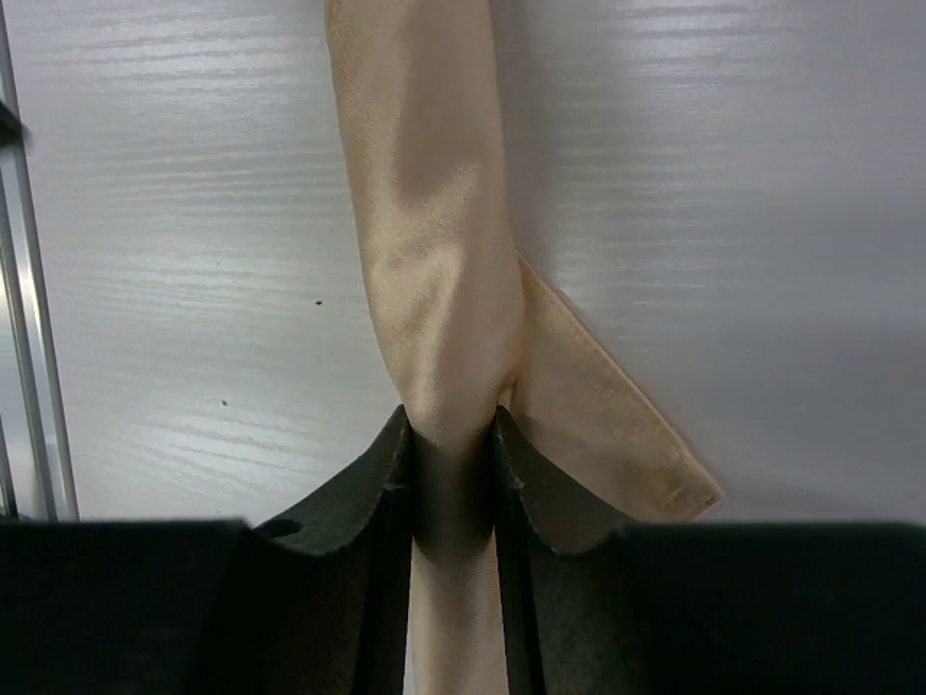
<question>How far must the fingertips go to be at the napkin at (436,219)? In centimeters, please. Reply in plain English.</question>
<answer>The straight-line distance between the gripper tips and the napkin at (436,219) is 5.6 cm.</answer>
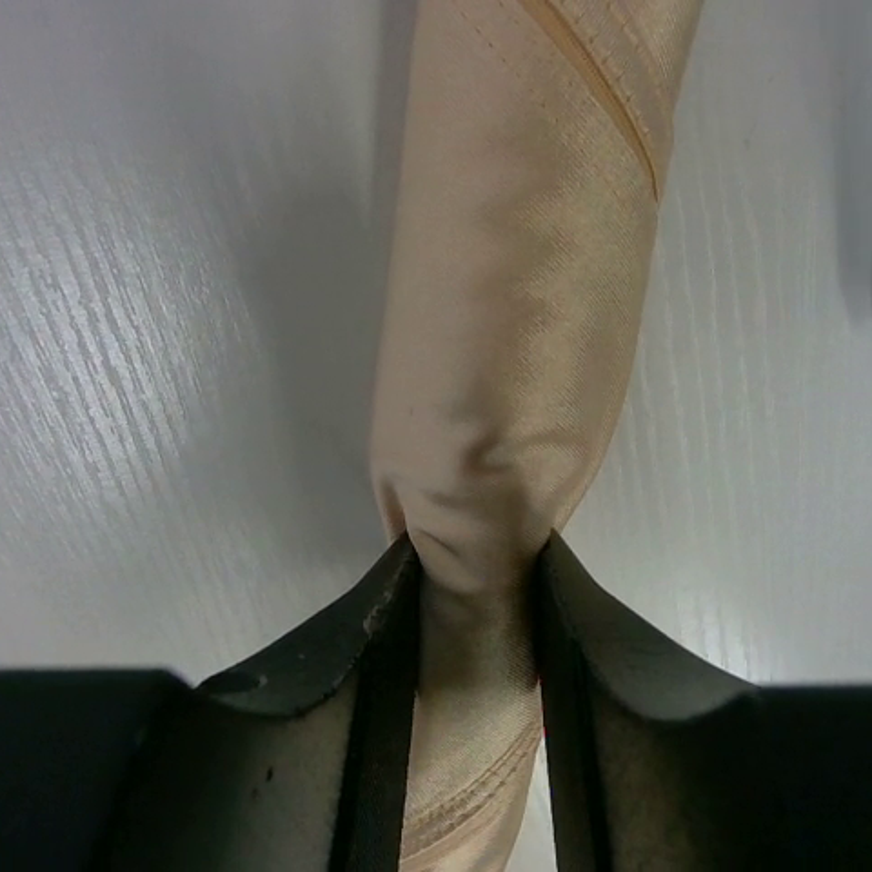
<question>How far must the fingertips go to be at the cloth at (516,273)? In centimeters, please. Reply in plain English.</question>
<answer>The straight-line distance between the gripper tips and the cloth at (516,273) is 5.8 cm.</answer>
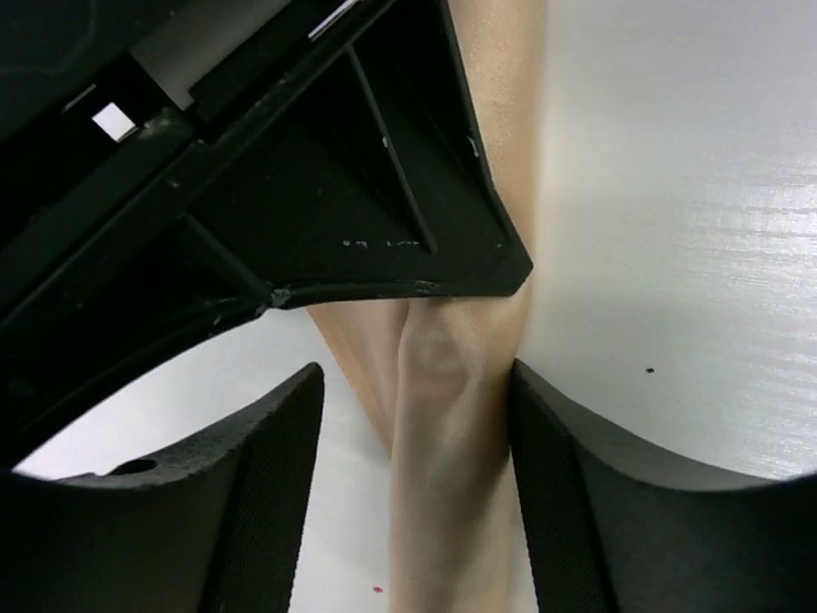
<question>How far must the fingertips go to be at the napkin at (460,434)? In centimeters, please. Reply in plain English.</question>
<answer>The straight-line distance between the gripper tips and the napkin at (460,434) is 2.4 cm.</answer>
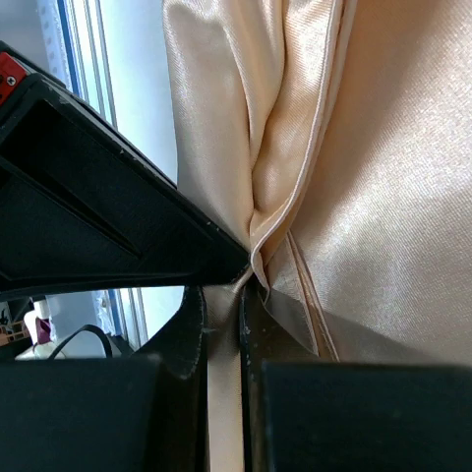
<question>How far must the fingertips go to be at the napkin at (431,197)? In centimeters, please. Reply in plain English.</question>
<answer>The straight-line distance between the gripper tips and the napkin at (431,197) is 8.3 cm.</answer>
